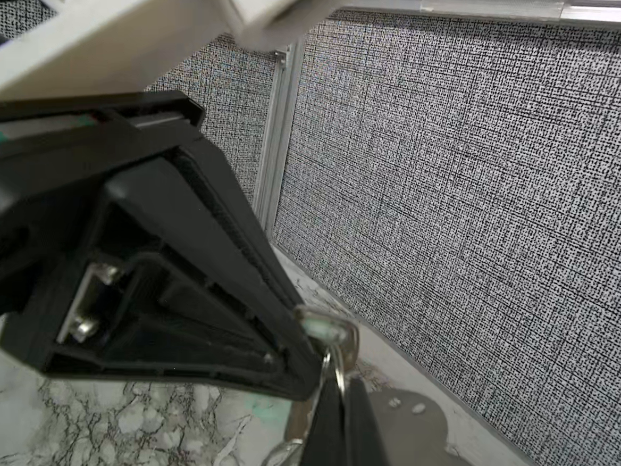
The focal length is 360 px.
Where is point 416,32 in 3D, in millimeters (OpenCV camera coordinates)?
(163, -289, 508)

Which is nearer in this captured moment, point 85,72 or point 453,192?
point 85,72

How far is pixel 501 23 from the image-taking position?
16.25 inches

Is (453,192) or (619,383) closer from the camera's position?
(619,383)

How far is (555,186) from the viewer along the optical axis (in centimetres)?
39.6

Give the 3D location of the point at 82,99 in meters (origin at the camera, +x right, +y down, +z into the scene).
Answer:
(-0.058, -0.033, 0.095)

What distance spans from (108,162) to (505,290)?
489 millimetres

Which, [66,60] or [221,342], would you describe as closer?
[66,60]

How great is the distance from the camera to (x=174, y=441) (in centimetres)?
37.9

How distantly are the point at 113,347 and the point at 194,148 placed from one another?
61mm

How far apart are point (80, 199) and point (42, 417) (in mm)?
390

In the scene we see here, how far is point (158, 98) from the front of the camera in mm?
123

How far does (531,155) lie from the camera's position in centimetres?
41.1

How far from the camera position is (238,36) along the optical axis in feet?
0.265

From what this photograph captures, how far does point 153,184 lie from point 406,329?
1.788 feet

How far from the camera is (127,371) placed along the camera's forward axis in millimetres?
125

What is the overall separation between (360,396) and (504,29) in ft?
1.607

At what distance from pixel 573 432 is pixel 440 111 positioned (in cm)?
41.2

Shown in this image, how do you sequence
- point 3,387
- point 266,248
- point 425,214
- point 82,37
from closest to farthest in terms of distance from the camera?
point 82,37 < point 266,248 < point 3,387 < point 425,214

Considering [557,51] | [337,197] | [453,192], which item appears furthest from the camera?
[337,197]

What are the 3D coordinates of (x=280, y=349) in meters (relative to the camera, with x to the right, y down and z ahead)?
(-0.009, 0.035, 0.124)

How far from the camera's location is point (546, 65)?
1.253 ft

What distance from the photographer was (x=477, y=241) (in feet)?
1.576
